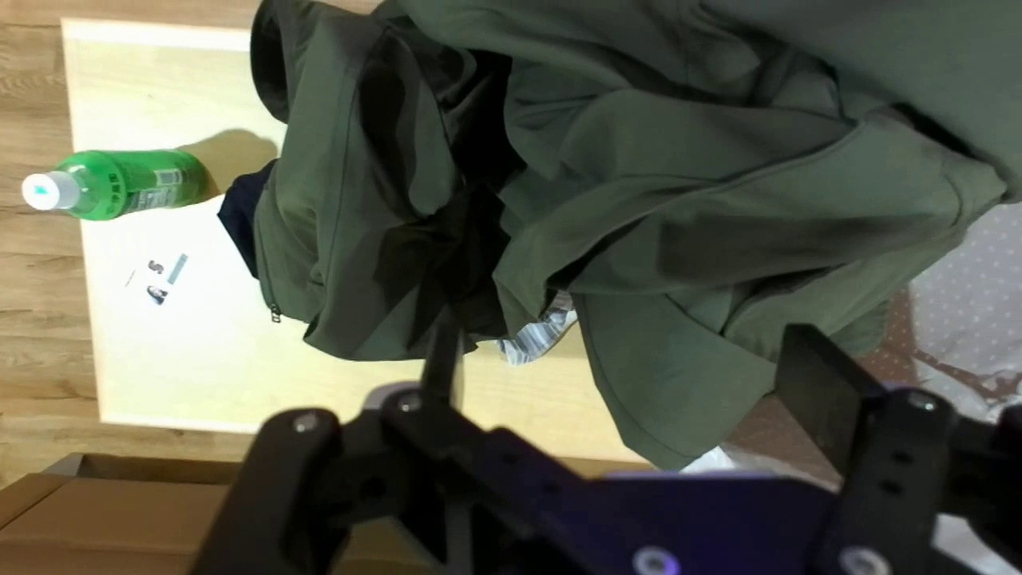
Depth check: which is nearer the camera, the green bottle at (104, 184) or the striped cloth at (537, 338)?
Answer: The green bottle, I think.
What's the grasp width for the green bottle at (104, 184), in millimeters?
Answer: Maybe 63 millimeters.
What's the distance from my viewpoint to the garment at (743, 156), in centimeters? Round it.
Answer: 23 centimeters or so.
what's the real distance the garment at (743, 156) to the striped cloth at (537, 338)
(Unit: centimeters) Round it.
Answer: The distance is about 48 centimeters.
